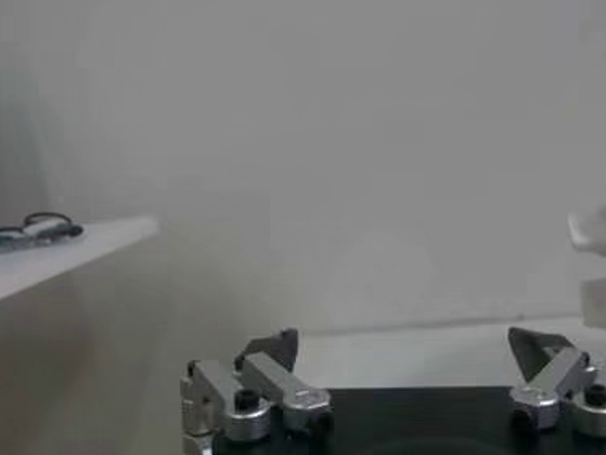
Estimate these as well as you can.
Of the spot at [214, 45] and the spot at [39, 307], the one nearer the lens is the spot at [214, 45].
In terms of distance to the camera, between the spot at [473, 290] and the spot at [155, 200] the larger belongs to the spot at [155, 200].
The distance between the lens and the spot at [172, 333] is 846 millimetres.
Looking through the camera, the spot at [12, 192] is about 871 millimetres away.
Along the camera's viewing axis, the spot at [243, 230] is 773 millimetres out.
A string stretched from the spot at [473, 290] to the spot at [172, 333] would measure 458 millimetres.
